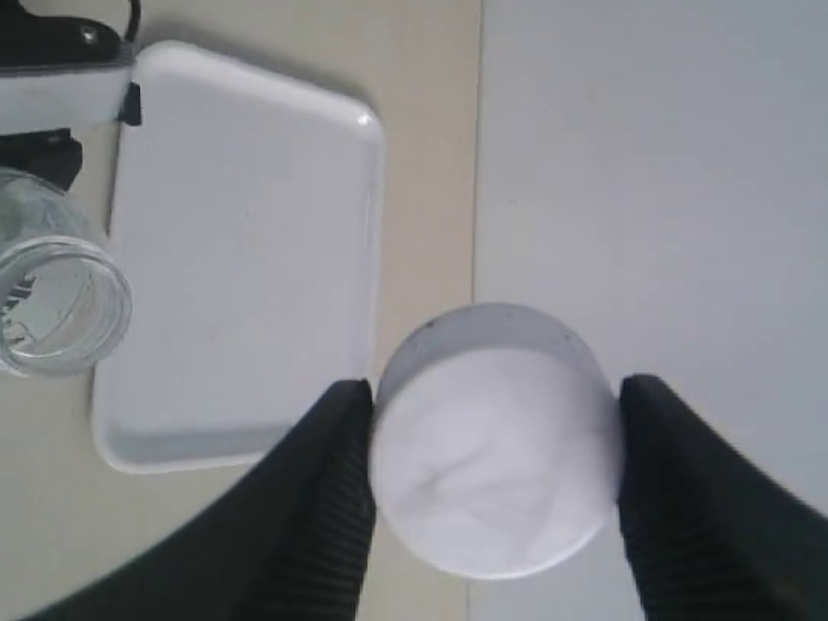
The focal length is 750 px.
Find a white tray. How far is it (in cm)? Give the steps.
Position in the image: (249, 185)
Endpoints: (223, 464), (264, 73)
Size in pixels = √((264 - 223)² + (464 - 73)²) = 393 px
True size ≈ 26.0 cm
Distance from the camera = focal length · true size / size in pixels = 750 · 26.0 / 393 = 49.6 cm
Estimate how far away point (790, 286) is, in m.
0.471
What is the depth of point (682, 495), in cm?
8.8
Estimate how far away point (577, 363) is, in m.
0.109
